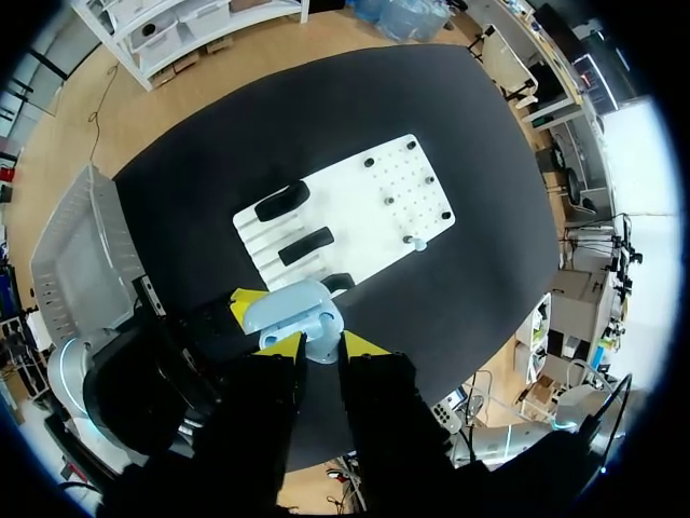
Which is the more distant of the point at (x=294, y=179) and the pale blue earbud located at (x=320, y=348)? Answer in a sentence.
Out of the point at (x=294, y=179) and the pale blue earbud located at (x=320, y=348), the one further from the camera is the point at (x=294, y=179).

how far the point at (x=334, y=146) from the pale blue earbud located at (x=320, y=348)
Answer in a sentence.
The real-world distance between the point at (x=334, y=146) and the pale blue earbud located at (x=320, y=348) is approximately 274 millimetres.

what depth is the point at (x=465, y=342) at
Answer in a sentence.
The distance between the lens and the point at (x=465, y=342) is 353 millimetres.

